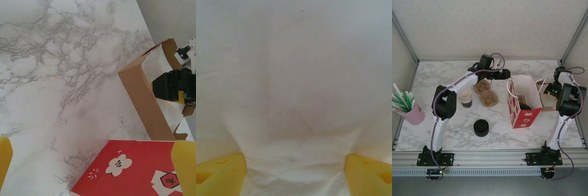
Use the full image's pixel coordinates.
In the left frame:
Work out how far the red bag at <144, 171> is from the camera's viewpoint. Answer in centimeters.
Looks like 18.4 centimeters.

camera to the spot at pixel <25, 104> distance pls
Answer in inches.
I'd say 8.1 inches.

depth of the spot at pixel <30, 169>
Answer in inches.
7.7 inches from the camera.

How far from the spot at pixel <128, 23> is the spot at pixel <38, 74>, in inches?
My estimate is 11.5 inches.

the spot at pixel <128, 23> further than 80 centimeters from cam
no

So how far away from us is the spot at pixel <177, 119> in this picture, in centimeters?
It's roughly 43.7 centimeters from the lens.

